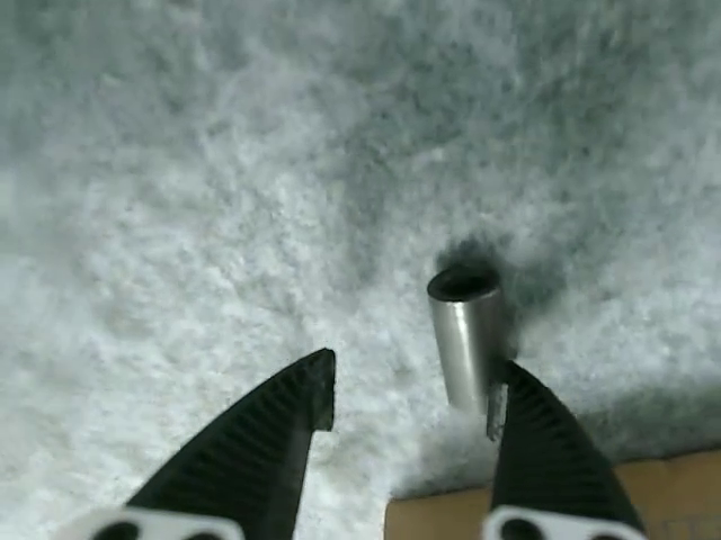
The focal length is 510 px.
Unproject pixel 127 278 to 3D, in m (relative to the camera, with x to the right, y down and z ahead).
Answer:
(-0.066, 0.002, 0.138)

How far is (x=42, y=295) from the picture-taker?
143 millimetres

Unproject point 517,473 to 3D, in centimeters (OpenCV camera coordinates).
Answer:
(2.6, 3.7, 9.3)

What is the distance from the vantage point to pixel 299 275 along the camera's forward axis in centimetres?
13.5

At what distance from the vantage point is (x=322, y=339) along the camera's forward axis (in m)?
0.146

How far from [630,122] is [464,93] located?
37 mm

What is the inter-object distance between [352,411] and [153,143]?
0.095 meters

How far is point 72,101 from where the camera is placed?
116 mm

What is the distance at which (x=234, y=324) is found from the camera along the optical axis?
144mm

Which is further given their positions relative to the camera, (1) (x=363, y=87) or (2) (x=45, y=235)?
(2) (x=45, y=235)

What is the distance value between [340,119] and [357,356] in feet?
0.224

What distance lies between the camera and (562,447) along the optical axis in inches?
3.88

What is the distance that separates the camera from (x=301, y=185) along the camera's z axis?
0.123m

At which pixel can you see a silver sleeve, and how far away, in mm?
(466,333), 127 mm

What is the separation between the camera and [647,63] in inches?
4.17

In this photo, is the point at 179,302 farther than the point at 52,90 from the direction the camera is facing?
Yes
